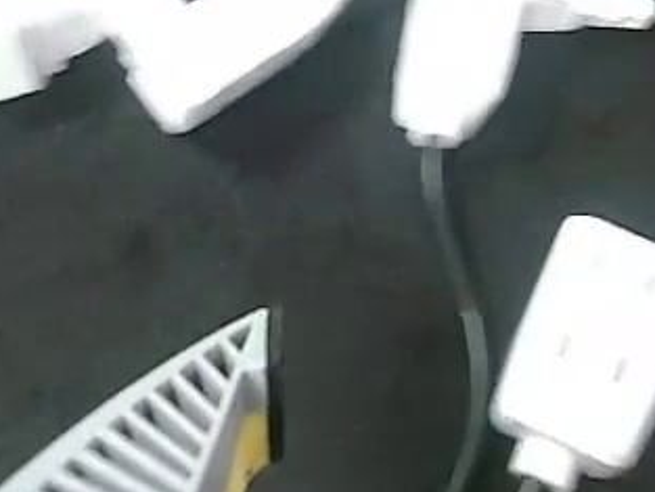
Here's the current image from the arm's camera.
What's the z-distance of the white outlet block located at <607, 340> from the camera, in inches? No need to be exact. 8 in
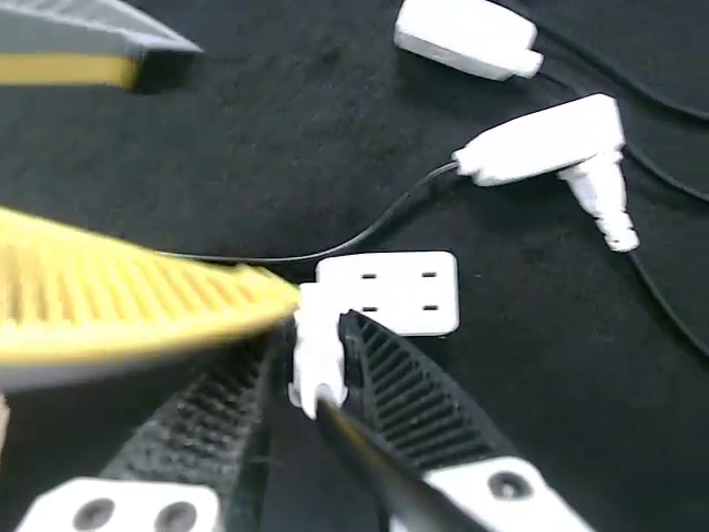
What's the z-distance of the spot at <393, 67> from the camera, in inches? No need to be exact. 9 in
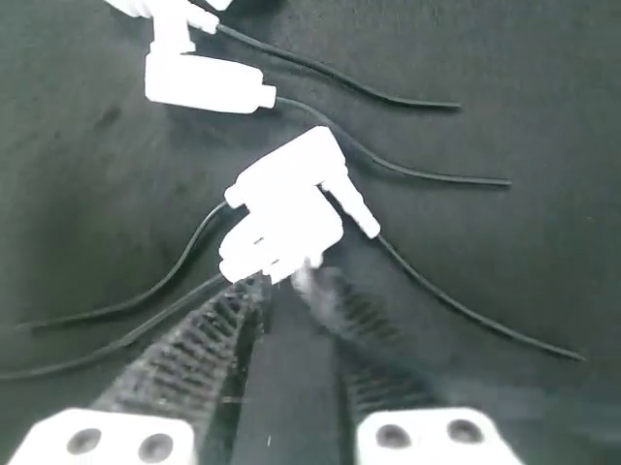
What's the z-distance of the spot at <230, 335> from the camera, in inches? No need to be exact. 4 in
